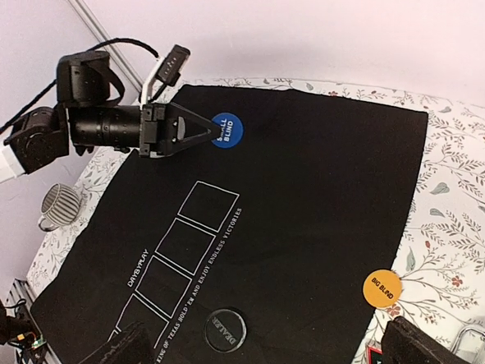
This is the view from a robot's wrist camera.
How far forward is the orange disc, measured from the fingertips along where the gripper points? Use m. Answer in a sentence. Ignoring sideways offset, the orange disc is ahead of the fingertips along the gripper's pointing direction by 0.170 m.
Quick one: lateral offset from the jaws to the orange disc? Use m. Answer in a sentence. The side-to-side move that centers the gripper on the orange disc is 0.144 m to the right.
